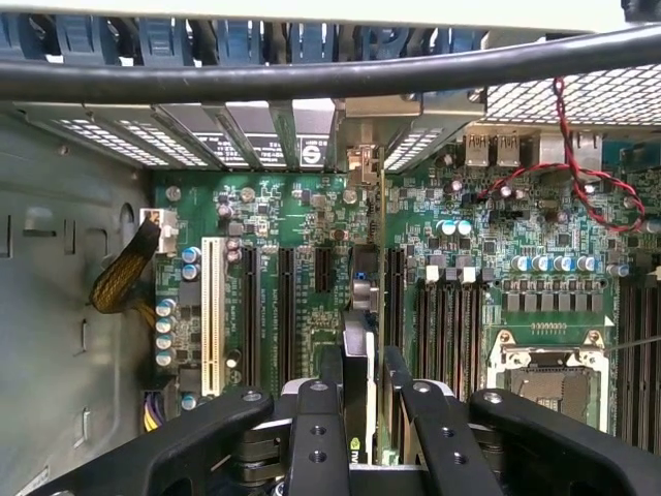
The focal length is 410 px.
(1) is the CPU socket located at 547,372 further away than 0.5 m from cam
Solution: no
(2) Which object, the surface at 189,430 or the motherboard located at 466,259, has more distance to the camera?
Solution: the motherboard located at 466,259
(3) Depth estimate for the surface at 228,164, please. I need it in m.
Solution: 0.220 m
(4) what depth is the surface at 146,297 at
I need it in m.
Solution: 0.225 m
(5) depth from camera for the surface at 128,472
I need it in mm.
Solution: 75 mm
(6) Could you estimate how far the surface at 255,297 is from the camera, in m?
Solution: 0.231 m
